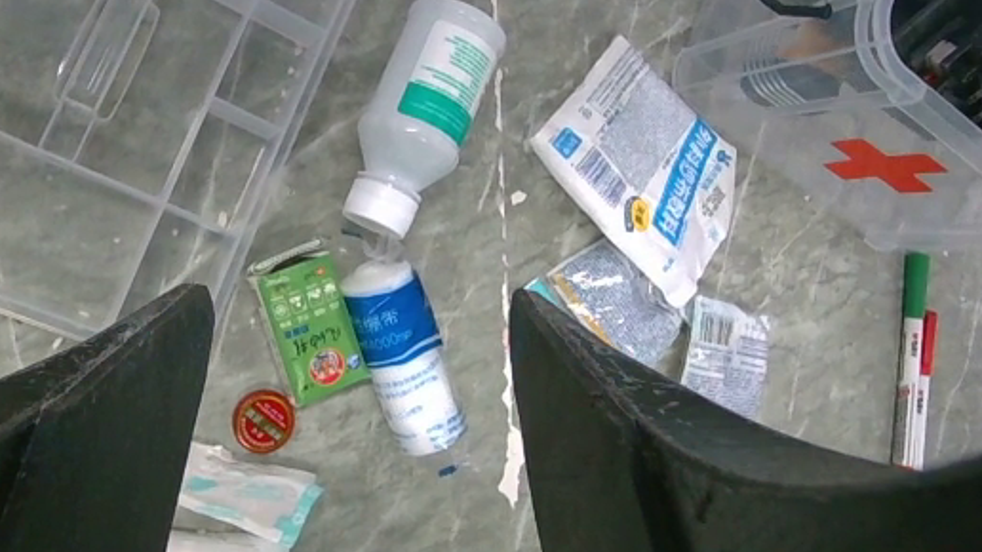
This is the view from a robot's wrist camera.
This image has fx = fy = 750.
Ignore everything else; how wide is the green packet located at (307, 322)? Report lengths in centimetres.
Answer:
Approximately 3.3 centimetres.
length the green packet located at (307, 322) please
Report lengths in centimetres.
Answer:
Approximately 6.2 centimetres.
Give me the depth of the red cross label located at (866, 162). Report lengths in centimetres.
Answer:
Approximately 36.8 centimetres.
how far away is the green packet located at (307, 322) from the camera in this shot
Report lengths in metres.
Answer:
Approximately 0.305 metres.
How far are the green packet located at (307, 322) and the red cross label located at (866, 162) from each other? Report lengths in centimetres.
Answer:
Approximately 28.8 centimetres.
